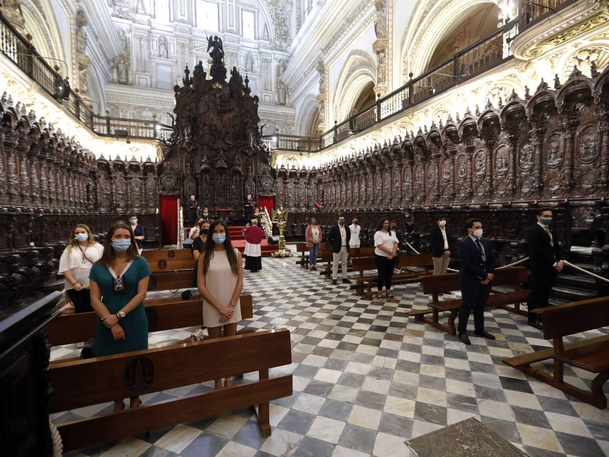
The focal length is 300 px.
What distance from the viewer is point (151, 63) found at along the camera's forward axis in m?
24.5

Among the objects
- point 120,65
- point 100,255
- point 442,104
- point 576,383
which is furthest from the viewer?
point 120,65

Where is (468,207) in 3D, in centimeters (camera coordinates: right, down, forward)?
(481, -60, 861)

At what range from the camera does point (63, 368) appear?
5.83 feet

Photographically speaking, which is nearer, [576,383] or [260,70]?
[576,383]

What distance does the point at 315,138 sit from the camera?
20630mm

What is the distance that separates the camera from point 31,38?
32.3 feet

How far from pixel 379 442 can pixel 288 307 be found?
11.3 ft

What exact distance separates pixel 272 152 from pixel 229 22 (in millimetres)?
15464

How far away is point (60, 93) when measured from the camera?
11900 mm

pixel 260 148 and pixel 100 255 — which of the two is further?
pixel 260 148

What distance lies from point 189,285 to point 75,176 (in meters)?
11.9

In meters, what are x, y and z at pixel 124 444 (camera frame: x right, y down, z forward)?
(-1.35, 1.62, 2.25)

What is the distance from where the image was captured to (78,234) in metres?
3.86

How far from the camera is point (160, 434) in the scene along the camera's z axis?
236cm

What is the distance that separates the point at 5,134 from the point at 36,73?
16.1ft

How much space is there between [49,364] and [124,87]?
27526 mm

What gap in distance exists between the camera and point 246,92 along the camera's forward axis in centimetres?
1860

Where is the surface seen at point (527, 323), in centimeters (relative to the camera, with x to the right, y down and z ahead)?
(347, 147, 456)

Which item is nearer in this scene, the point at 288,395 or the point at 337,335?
the point at 288,395

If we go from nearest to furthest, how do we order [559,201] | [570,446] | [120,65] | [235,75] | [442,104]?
[570,446] < [559,201] < [442,104] < [235,75] < [120,65]

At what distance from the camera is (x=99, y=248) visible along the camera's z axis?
3.99 m

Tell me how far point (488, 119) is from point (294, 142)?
48.0ft
